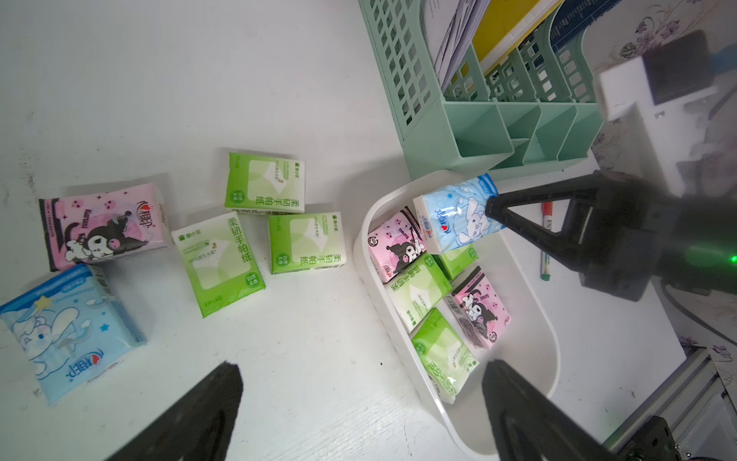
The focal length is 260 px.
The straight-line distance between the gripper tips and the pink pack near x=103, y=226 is 0.238m.
